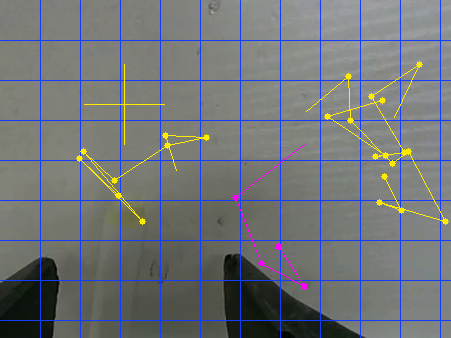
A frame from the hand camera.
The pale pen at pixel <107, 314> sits 3.1 cm from the gripper's fingertips.
